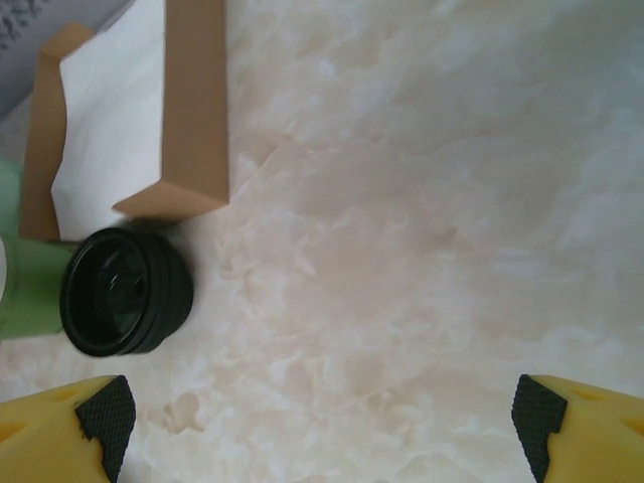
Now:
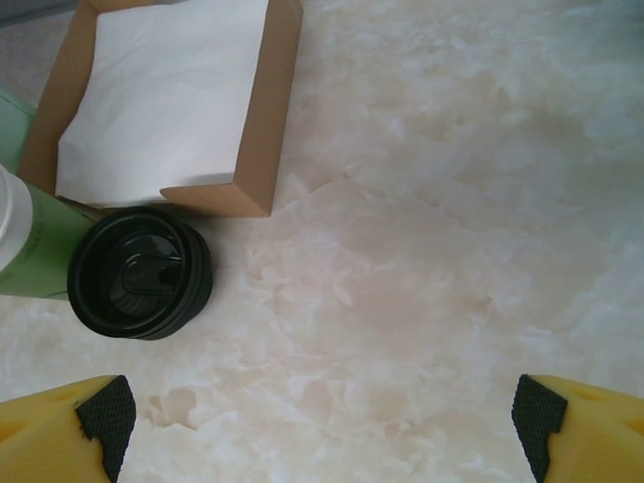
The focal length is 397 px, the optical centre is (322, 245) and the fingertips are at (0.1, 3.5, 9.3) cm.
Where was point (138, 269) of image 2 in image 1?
[118, 288]
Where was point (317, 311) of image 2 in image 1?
[284, 288]
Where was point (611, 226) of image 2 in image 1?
[586, 94]
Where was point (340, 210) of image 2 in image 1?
[288, 176]
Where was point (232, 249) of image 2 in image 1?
[204, 247]
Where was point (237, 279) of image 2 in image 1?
[212, 275]
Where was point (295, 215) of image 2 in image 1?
[249, 195]
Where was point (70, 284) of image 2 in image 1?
[63, 316]
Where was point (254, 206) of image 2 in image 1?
[203, 198]
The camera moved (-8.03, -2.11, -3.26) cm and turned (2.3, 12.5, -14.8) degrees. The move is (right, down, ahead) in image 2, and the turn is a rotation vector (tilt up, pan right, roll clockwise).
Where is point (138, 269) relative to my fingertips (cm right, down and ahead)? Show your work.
Same point in image 1: (118, 288)
Lens distortion: small
Without the rotation = (118, 288) rotated by (-2.3, -12.5, 14.8) degrees = (-15, 237)
Disparity in x = -15 - 138 = -153 px
Pixels from centre = -15 - 322 = -337 px
Depth = (focal length · move right - pixels from centre · move ahead) / disparity = (397 · (-8.03) - (-337) · (-3.26)) / (-153) = (-3187.91 - 1098.62) / (-153) = -4286.53 / (-153) = 28.0 cm
Right of the camera = (x - centre x) · depth / focal length = (138 - 322) · 28.0 / 397 = -13.0 cm
Down from the camera = (y - centre y) · depth / focal length = (269 - 245) · 28.0 / 397 = 1.7 cm
Offset = (right, down, depth) - fingertips = (-13.0, 1.7, 28.0) - (0.1, 3.5, 9.3) = (-13.1, -1.8, 18.7) cm
Would the fingertips close on that exact spot? no
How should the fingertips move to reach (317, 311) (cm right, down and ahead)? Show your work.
Same point in image 1: (284, 288)
Lens distortion: small
Without the rotation = (284, 288) rotated by (-2.3, -12.5, 14.8) degrees = (181, 283)
Disparity in x = 181 - 317 = -136 px
Pixels from centre = 181 - 322 = -141 px
Depth = (focal length · move right - pixels from centre · move ahead) / disparity = (397 · (-8.03) - (-141) · (-3.26)) / (-136) = (-3187.91 - 459.66) / (-136) = -3647.57 / (-136) = 26.8 cm
Right of the camera = (x - centre x) · depth / focal length = (317 - 322) · 26.8 / 397 = -0.3 cm
Down from the camera = (y - centre y) · depth / focal length = (311 - 245) · 26.8 / 397 = 4.5 cm
Offset = (right, down, depth) - fingertips = (-0.3, 4.5, 26.8) - (0.1, 3.5, 9.3) = (-0.4, 1.0, 17.5) cm
Would the fingertips close on that exact spot? no
